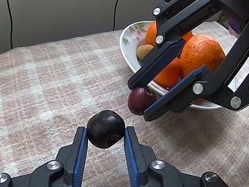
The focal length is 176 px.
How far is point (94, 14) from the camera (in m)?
0.388
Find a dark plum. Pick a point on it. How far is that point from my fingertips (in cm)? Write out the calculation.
Where the fingertips would meet: pixel (105, 132), depth ≈ 13.1 cm
Dark plum: pixel (106, 129), depth ≈ 11.3 cm
Forward = object depth - fingertip depth = 11.3 - 13.1 = -1.8 cm
Right of the fingertips ≈ 0.1 cm
Down from the fingertips ≈ -0.7 cm
Total distance = √(forward² + right² + down²) = √((-1.8)² + 0.1² + (-0.7)²) = 1.9 cm
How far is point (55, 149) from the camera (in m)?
0.148
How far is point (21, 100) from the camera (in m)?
0.173
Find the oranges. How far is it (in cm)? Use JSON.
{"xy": [202, 52], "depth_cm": 17.1}
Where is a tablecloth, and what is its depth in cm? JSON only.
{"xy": [0, 102], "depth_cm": 16.6}
